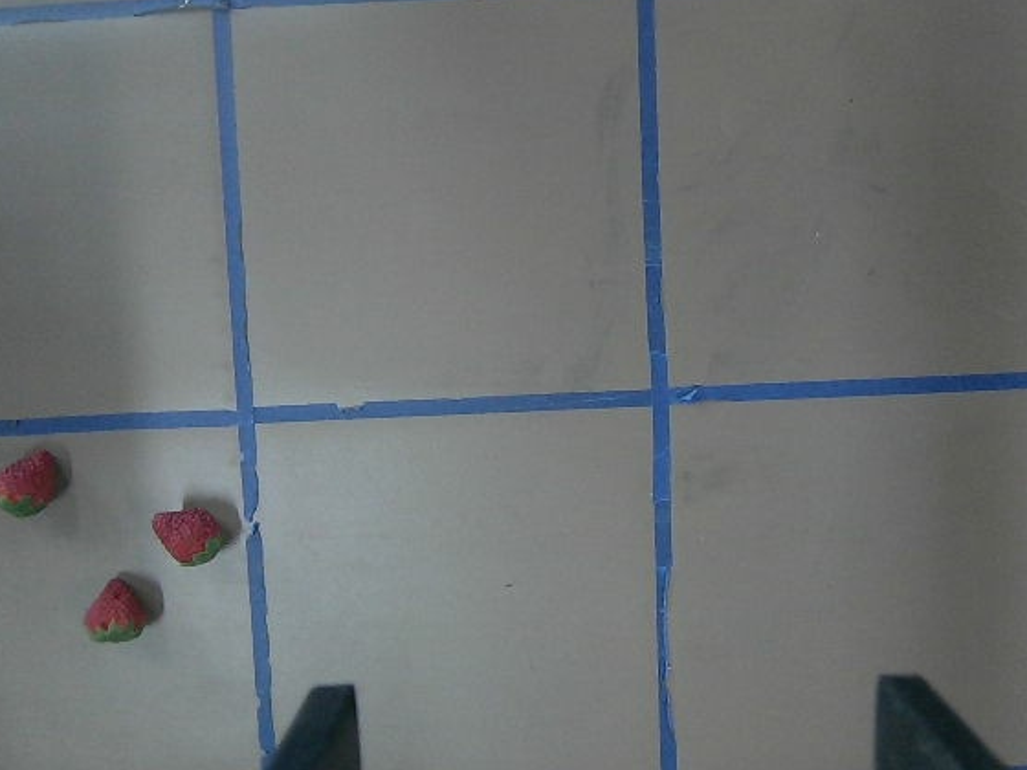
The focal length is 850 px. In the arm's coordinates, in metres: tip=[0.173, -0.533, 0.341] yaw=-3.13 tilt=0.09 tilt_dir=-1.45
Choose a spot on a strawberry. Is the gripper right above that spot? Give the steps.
Strawberry: pixel (28, 483)
Where the gripper would land: (581, 483)
Error right in the picture ≈ -0.317 m
Error up in the picture ≈ 0.009 m
Picture right, in the arm's axes = (cos(yaw), sin(yaw)) = (cos(-3.13), sin(-3.13)) = (-1.000, -0.012)
Picture up, in the arm's axes = (-sin(yaw), cos(yaw)) = (0.012, -1.000)
Move = error right × picture right + error up × picture up = -0.317 × (-1.000, -0.012) + 0.009 × (0.012, -1.000) = (0.317, -0.005) m
New position = tip + move = (0.173, -0.533) + (0.317, -0.005) = (0.490, -0.538) m
Length of the move = √(0.317² + (-0.005)²) = 0.317 m
Lined up (within 0.02 m)? 0.317 ≥ 0.02, so no
